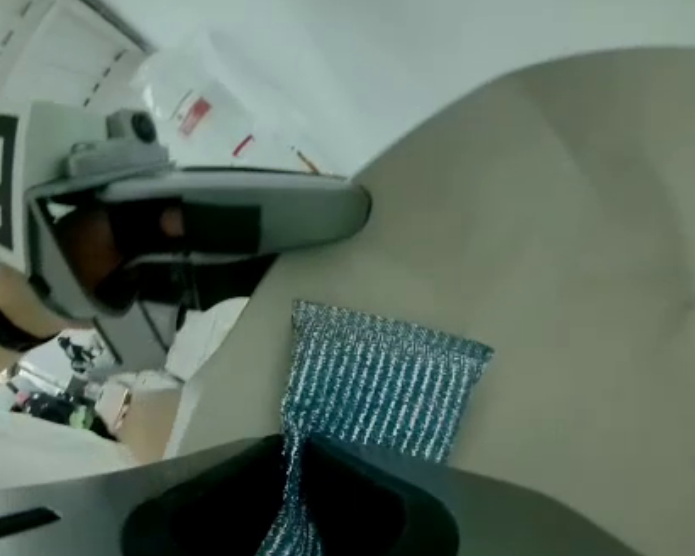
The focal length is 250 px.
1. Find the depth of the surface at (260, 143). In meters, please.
approximately 0.905 meters
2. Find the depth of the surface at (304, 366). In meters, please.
approximately 0.110 meters
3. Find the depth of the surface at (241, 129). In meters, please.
approximately 0.868 meters
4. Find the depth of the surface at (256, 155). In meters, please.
approximately 0.908 meters
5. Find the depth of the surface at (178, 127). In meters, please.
approximately 0.787 meters
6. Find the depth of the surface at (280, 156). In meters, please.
approximately 0.943 meters
